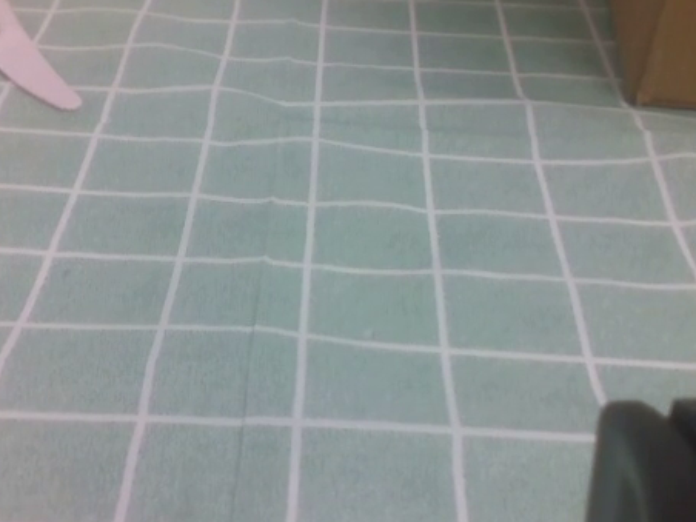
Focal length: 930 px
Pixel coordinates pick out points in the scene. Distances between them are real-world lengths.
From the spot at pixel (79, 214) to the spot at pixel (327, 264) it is 9.9 cm.
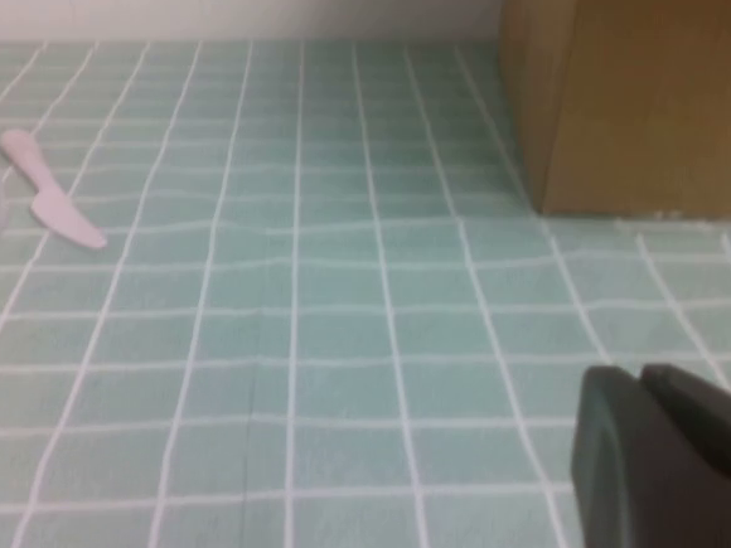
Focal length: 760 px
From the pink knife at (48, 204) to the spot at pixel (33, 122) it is 13.9 cm.
